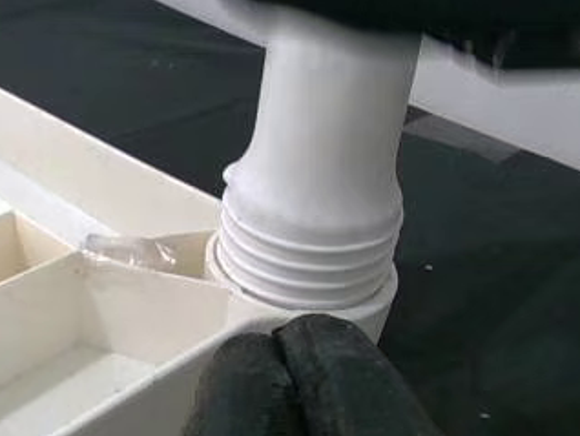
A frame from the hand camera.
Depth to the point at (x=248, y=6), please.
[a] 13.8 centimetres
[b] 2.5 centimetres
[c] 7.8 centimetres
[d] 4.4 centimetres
[a] 13.8 centimetres
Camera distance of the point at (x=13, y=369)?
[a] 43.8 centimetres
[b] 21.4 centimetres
[b] 21.4 centimetres
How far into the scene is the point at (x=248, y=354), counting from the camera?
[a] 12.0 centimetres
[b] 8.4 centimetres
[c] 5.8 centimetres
[b] 8.4 centimetres
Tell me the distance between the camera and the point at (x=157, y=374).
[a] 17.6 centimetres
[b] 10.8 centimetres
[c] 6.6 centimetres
[a] 17.6 centimetres
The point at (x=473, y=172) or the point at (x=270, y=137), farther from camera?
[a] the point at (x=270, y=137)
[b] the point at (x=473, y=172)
[b] the point at (x=473, y=172)
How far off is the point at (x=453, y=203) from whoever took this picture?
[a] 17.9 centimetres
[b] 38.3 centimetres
[b] 38.3 centimetres
